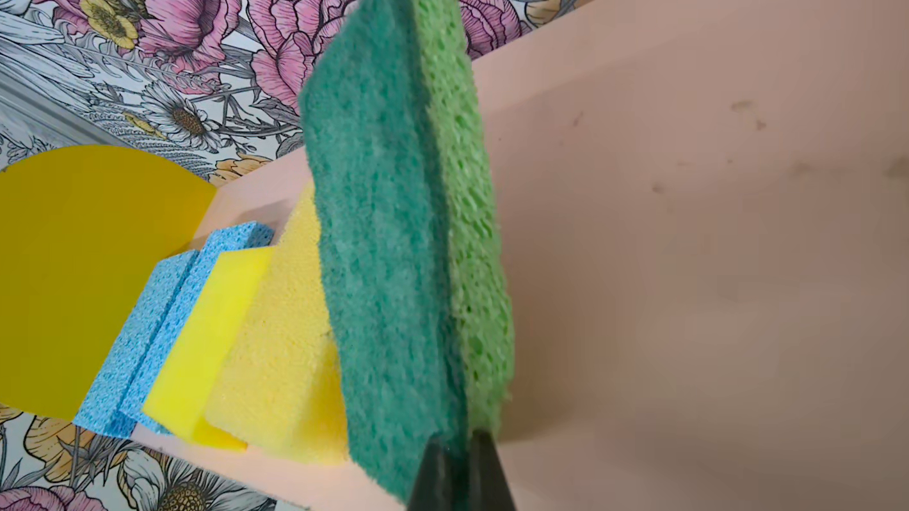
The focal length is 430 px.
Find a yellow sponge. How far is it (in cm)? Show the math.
Position in the image: (187, 375)
Opposite edges: (191, 442), (219, 255)
Size in the image = sqrt((219 - 191)**2 + (442 - 255)**2) = 189 px
Real size ~ 9.8 cm
Distance = focal length * real size / size in the image = 430 * 9.8 / 189 = 22.3 cm
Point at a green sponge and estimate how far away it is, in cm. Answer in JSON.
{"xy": [401, 66], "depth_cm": 9.2}
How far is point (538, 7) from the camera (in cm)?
39.6
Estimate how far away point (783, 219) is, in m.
0.105
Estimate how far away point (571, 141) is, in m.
0.159
